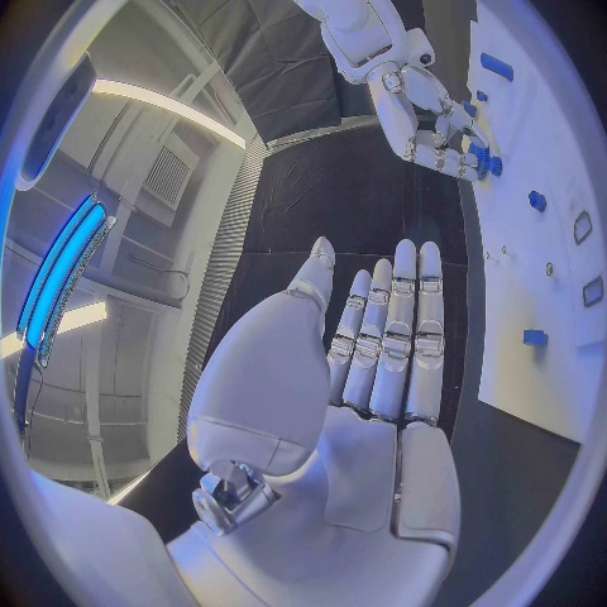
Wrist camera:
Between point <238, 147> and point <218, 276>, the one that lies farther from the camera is point <238, 147>.
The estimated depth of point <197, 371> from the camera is 4.0 ft.
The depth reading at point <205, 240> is 4.8 ft.
